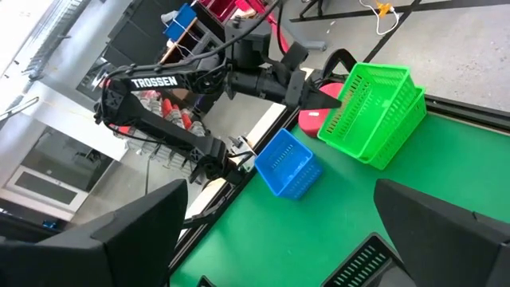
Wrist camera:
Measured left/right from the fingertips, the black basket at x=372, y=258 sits 149 millimeters right.
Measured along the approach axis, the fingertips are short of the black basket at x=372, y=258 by 180 millimeters.
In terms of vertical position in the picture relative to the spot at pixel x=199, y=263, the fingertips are further up.
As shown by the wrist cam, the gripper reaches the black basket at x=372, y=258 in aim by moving down.
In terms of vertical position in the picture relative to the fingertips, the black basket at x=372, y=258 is further down.
